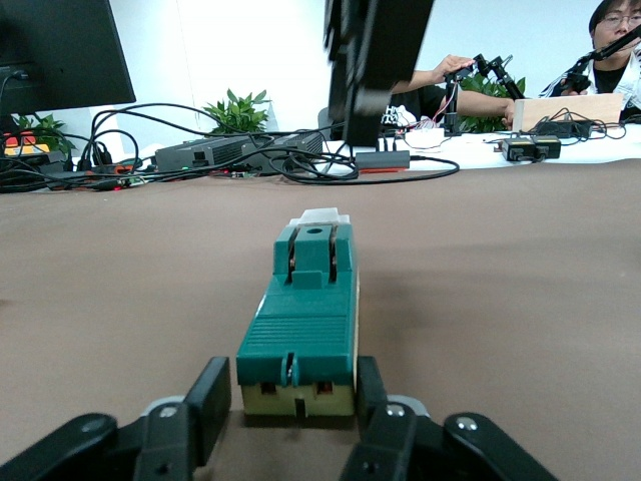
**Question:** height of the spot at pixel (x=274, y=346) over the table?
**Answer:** around 29 mm

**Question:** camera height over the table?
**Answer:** around 116 mm

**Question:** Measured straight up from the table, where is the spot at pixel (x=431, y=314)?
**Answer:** around 0 mm

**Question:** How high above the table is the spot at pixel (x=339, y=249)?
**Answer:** around 43 mm

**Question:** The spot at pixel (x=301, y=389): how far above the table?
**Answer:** around 16 mm

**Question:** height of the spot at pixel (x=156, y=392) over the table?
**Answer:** around 0 mm

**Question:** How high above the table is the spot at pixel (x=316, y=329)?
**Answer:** around 30 mm

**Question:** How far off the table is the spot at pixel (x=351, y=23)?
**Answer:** around 152 mm

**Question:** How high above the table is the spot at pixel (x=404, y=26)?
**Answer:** around 145 mm

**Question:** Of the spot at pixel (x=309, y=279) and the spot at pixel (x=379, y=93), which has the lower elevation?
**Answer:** the spot at pixel (x=309, y=279)

